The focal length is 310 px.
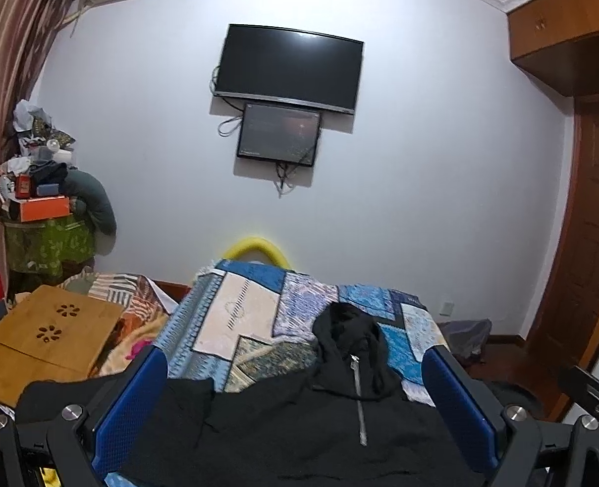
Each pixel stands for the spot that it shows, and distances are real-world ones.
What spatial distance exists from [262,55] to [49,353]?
60.36 inches

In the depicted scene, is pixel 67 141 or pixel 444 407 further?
pixel 67 141

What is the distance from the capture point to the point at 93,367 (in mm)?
547

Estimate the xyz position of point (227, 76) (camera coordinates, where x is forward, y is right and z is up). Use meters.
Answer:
(1.359, -0.360, 0.860)

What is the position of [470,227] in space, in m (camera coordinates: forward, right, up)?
(1.683, 1.061, 0.112)

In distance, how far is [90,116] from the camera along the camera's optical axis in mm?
1395

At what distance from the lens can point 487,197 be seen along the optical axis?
1.640 metres

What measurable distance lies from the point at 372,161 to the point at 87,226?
5.369 feet

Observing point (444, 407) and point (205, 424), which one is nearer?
point (444, 407)

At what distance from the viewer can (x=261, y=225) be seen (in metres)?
1.627

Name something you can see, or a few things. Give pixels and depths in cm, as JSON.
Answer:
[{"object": "black hoodie", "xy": [293, 447], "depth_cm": 34.7}, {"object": "patchwork bed cover", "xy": [243, 308], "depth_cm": 74.7}, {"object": "bamboo lap table", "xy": [41, 344], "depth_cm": 51.5}, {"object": "cluttered green-covered stand", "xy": [45, 235], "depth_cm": 109.2}, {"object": "TV", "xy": [288, 66], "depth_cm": 136.3}]

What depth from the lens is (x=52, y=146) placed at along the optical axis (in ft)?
3.743

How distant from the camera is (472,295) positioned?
1799 millimetres

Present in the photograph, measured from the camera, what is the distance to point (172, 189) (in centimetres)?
154.8

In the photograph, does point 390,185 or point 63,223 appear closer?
point 63,223

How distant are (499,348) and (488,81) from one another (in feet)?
6.126

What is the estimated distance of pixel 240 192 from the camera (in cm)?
157.6

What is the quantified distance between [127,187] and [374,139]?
1.398 meters
